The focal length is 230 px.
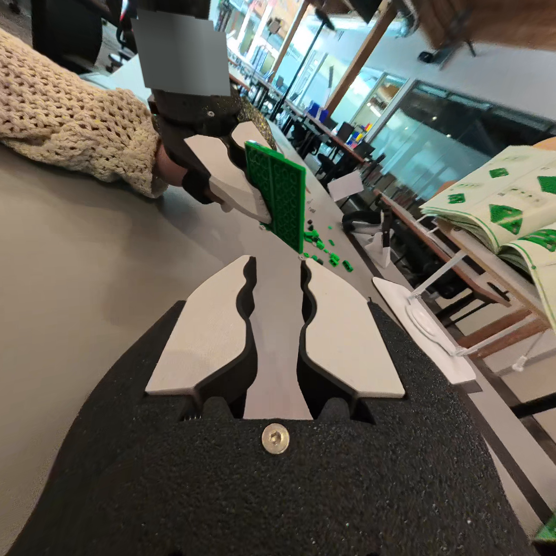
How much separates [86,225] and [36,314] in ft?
0.300

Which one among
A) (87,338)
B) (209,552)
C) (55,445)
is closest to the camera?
(209,552)

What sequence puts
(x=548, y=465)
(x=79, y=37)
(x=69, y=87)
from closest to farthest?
(x=69, y=87), (x=548, y=465), (x=79, y=37)

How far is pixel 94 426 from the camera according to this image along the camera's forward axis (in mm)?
54

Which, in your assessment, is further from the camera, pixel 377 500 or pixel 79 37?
pixel 79 37

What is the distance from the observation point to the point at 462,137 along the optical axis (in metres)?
3.853

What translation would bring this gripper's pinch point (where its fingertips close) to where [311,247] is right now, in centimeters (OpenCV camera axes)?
(6.1, -4.6, 28.4)

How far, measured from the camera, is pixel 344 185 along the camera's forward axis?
333.0cm

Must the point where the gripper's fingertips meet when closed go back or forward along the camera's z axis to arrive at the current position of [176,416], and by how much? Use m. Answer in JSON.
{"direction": "back", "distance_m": 0.087}

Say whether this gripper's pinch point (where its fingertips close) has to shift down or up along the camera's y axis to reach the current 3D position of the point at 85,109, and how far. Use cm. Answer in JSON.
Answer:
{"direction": "up", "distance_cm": 14.1}

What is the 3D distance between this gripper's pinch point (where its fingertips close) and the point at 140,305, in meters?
0.112

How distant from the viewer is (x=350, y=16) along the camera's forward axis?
483.3 centimetres

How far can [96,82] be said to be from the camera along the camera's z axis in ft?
1.340

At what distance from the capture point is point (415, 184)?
440.3 centimetres

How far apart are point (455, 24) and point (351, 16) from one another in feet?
6.703

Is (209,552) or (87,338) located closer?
(209,552)

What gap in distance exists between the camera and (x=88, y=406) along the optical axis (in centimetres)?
5.8

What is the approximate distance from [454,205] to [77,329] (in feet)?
1.749

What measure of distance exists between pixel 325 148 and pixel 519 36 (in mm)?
2907

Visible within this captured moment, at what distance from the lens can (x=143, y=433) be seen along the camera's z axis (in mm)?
53

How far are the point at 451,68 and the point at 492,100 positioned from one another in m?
1.170

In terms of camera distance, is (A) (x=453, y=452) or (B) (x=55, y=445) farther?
(B) (x=55, y=445)

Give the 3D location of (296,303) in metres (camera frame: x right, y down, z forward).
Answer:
(0.023, 0.031, 0.288)

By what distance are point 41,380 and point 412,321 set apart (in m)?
0.497

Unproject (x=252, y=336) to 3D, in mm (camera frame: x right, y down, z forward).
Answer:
(-9, 20, 79)

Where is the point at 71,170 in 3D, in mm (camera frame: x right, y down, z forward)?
(-201, -104, 227)

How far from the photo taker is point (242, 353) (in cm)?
7.2
